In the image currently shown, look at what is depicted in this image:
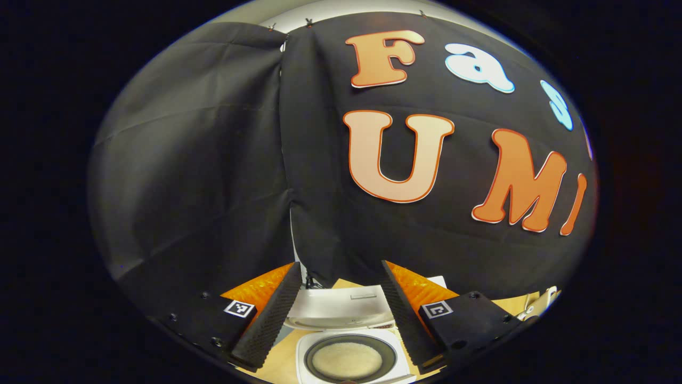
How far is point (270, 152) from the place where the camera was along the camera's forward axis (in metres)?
0.617

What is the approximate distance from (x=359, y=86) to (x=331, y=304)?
2.091 ft

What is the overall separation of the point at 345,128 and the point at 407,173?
0.929ft

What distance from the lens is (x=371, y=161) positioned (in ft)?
1.750

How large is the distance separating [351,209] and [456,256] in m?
0.446

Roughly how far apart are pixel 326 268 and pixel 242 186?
2.194ft

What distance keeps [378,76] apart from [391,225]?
57.8 centimetres

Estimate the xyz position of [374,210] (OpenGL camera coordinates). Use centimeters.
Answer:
(11.6, -6.5, -58.7)

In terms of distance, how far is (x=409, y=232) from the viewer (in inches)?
20.69

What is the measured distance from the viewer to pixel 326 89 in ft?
1.763

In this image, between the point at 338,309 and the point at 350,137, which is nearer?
the point at 338,309

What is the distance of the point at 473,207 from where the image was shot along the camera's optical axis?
15.17 inches

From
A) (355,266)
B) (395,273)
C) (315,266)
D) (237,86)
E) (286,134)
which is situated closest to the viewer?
(395,273)

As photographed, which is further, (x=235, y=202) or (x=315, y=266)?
(x=315, y=266)

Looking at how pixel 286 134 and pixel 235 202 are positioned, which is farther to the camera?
pixel 286 134

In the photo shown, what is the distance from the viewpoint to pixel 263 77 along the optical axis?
18.70 inches

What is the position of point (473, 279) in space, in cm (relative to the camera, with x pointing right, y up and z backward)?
(48.9, -35.7, -41.3)

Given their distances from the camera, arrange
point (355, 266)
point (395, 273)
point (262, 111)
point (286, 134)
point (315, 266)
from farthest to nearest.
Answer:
point (315, 266) → point (355, 266) → point (286, 134) → point (262, 111) → point (395, 273)

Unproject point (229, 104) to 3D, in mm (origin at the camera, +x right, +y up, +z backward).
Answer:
(-369, 336, -396)

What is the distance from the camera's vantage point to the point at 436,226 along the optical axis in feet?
1.530

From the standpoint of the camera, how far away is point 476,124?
1.041 ft

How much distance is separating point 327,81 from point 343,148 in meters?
0.318

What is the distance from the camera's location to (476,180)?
1.197 ft
